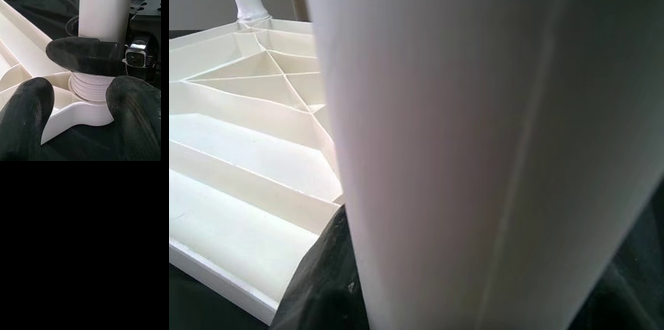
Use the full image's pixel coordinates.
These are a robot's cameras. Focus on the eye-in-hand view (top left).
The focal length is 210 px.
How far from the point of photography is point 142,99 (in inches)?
2.76

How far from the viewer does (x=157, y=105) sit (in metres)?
0.066

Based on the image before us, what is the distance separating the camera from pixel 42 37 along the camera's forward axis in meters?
0.213

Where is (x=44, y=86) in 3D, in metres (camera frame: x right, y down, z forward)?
(-0.015, 0.002, 0.087)

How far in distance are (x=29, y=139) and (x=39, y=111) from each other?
1.4 centimetres

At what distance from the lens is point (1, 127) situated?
6.0 centimetres

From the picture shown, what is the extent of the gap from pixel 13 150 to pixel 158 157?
3.8 centimetres

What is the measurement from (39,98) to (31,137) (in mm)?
19

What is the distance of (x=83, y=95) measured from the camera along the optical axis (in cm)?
14.9

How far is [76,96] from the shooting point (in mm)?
153

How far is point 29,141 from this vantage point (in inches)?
2.32

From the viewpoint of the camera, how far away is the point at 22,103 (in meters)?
0.068

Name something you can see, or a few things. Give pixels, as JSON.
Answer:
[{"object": "corner socket", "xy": [90, 94]}]

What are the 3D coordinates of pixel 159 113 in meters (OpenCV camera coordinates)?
(0.023, 0.009, 0.064)

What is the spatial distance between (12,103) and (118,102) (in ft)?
0.132
